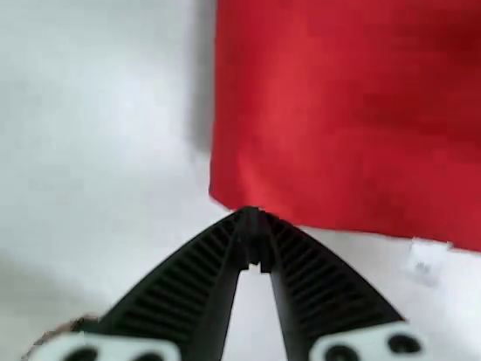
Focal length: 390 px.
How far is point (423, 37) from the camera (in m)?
0.153
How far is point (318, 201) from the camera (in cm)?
19.5
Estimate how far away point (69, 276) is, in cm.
23.7
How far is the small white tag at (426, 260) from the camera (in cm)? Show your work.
True span: about 1.9 cm
Edge pixels: (409, 256), (442, 264)
Span in pixels = sqrt((442 - 409)^2 + (264 - 256)^2) = 34 px
Distance from the camera = focal length * true span / span in pixels = 390 * 1.9 / 34 = 21.8 cm
